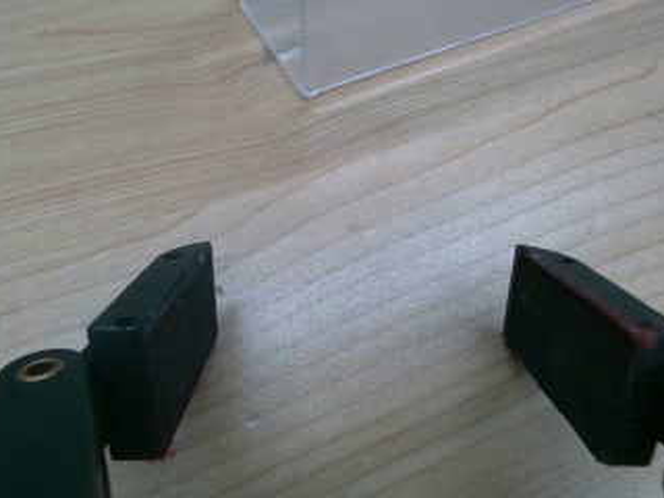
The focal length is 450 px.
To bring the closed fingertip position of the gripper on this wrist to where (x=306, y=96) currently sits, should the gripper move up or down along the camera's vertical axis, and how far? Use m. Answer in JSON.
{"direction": "up", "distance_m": 0.055}

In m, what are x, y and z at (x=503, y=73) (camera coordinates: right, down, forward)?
(0.057, -0.059, 0.151)

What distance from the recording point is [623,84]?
0.15 metres

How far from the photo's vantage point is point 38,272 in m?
0.11

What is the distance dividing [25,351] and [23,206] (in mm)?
43

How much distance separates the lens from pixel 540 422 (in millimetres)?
97

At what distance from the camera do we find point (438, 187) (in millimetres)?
127

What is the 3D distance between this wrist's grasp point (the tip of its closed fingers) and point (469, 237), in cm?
3.2

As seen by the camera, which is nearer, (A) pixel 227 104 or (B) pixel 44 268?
(B) pixel 44 268

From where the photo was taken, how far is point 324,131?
136 millimetres

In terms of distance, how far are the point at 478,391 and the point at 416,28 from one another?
109 millimetres

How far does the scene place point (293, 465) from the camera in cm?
9.1

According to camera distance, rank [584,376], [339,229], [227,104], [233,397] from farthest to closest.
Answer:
[227,104] > [339,229] > [233,397] > [584,376]

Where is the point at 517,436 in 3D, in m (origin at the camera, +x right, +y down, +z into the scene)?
(0.039, 0.040, 0.095)

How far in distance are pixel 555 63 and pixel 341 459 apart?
144mm

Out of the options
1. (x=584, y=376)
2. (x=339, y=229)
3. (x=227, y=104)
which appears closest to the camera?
(x=584, y=376)

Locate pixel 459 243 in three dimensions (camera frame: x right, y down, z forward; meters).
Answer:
(0.033, -0.001, 0.118)

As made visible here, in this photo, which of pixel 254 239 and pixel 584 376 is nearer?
pixel 584 376

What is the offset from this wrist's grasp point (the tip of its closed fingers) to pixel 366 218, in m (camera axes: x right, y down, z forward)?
(0.003, -0.014, 0.009)

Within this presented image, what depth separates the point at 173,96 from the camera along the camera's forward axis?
14.2 cm

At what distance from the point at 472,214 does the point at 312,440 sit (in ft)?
0.23

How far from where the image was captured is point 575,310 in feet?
0.24

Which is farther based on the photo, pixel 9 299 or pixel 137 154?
pixel 137 154

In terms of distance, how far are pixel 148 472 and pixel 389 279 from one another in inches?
2.69

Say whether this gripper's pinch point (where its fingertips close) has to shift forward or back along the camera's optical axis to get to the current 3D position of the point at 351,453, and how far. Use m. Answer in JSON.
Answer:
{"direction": "back", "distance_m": 0.020}

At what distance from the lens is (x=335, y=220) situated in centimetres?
12.1

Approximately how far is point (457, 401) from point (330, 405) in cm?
2.8
